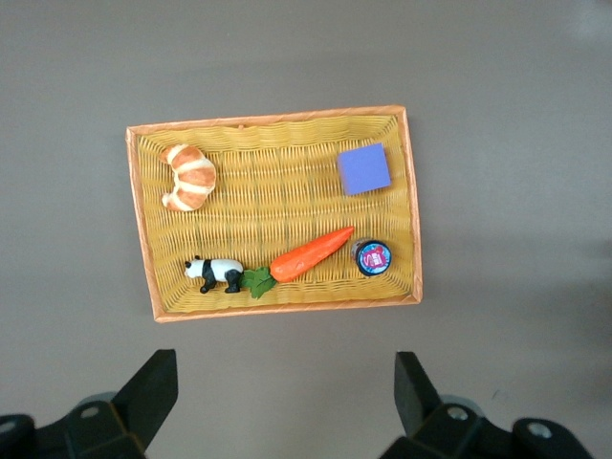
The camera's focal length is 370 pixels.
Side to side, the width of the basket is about 11 inches.
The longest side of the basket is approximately 16 inches.
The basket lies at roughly 23 inches from the camera.
